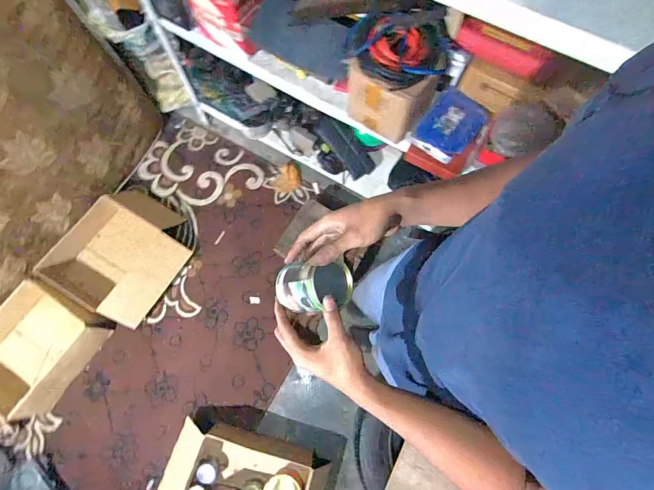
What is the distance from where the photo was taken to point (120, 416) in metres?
1.341

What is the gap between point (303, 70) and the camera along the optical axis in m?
1.089

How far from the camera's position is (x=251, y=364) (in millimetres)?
1422

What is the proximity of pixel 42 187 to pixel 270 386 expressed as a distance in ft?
3.998

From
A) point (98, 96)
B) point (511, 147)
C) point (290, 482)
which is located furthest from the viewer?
point (98, 96)

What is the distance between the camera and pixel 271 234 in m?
1.604

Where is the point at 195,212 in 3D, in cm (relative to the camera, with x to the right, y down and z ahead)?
(-63.3, -15.6, 157.2)

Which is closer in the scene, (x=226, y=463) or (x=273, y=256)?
(x=226, y=463)

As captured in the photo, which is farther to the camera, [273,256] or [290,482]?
[273,256]

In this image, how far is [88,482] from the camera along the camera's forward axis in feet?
4.084

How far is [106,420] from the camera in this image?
1.326 metres

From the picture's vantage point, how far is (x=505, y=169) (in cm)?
40.4

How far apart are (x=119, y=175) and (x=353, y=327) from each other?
130.2 cm

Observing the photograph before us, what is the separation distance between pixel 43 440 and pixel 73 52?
148.6 cm

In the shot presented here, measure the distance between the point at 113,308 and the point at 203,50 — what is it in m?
1.102

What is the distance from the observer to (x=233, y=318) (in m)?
1.465

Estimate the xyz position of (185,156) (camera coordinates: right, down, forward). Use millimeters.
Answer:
(-733, -459, 1694)

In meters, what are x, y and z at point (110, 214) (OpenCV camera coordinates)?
(-0.981, -0.139, 1.479)

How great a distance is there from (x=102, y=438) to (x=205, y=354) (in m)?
0.485

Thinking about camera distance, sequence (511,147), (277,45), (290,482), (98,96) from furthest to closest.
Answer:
1. (98,96)
2. (290,482)
3. (277,45)
4. (511,147)

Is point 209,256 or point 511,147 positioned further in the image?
point 209,256

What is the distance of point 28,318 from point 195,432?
862 mm

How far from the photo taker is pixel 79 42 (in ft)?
3.933
